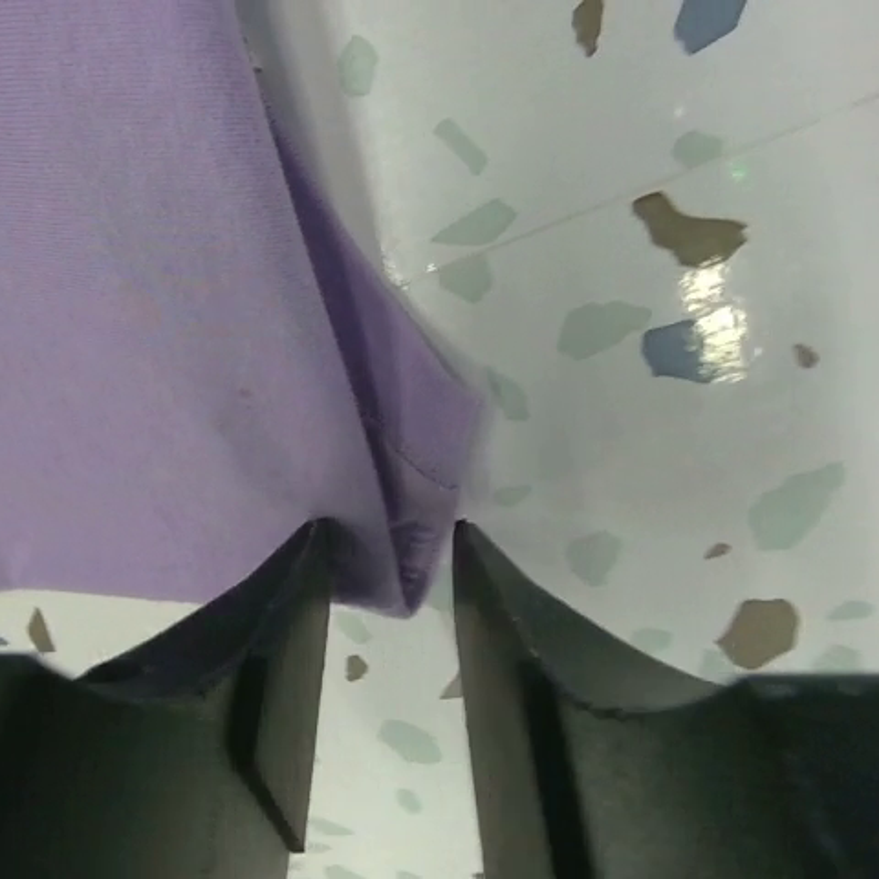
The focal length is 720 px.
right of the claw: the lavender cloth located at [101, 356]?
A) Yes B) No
B
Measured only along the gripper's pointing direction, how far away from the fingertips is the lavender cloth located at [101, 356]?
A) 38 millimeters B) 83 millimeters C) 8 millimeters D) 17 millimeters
A
